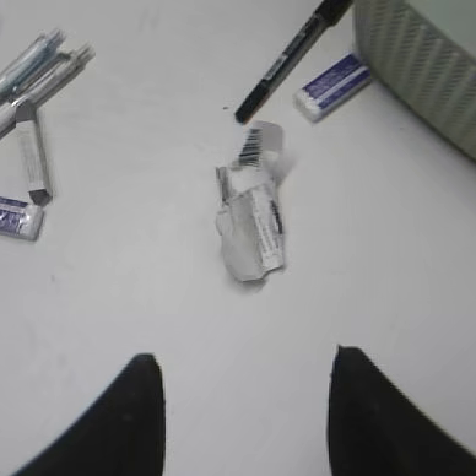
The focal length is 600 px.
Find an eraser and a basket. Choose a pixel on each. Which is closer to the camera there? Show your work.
Eraser: at (335, 86), depth ≈ 37.8 cm
Basket: at (475, 68), depth ≈ 30.0 cm
Comparison: 30.0 < 37.8
Closer to the camera: basket
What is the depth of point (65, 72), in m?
0.38
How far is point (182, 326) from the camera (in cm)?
34.7
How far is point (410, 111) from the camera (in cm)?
38.7
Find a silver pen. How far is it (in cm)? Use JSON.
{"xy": [0, 123], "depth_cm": 36.8}
